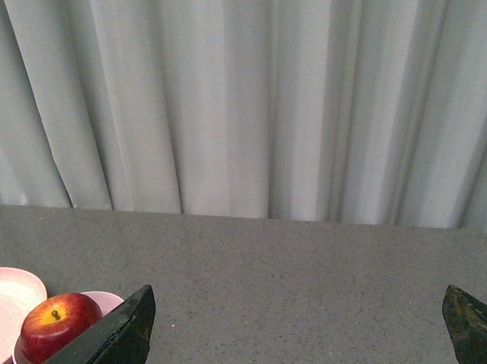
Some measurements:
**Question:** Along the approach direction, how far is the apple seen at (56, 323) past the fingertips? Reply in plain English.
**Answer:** To be level with the apple seen at (56, 323), the gripper must still advance 17.3 cm.

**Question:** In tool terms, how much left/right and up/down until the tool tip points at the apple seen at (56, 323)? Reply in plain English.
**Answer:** The gripper is lined up with the apple seen at (56, 323) once it moves 21.8 cm left and 20.2 cm down.

